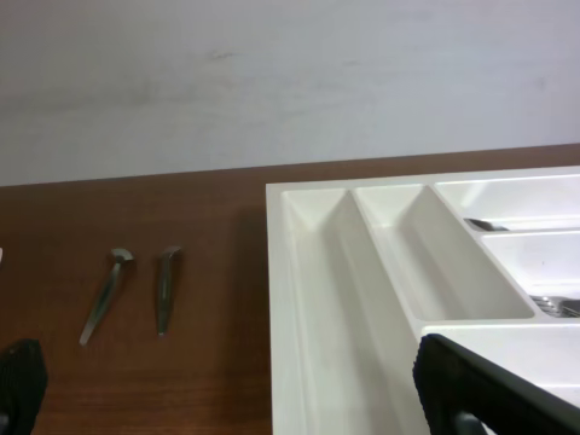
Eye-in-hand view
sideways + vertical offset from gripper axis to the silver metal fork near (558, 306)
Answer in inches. It's 10.4 inches right and 5.1 inches down in the gripper's frame.
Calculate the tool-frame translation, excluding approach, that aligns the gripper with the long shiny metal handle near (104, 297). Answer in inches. Move 4.8 inches left and 6.3 inches down.
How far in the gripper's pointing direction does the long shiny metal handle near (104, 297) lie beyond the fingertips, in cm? About 23.1 centimeters, forward only.
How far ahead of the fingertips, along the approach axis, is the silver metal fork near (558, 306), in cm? 18.0 centimeters forward.
